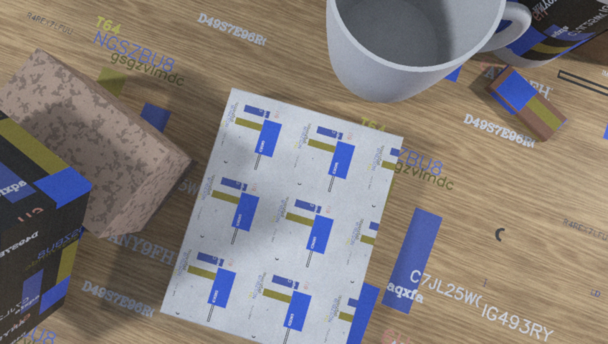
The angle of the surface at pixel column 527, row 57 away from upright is 1°.
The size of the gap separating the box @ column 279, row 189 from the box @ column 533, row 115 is 8 centimetres.
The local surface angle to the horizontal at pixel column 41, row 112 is 0°.
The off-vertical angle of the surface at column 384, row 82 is 3°.
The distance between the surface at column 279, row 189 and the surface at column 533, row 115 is 20 centimetres.
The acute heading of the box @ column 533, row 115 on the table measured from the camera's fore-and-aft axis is 46°.
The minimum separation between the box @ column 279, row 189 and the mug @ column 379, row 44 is 2 centimetres.
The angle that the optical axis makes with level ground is 85°.
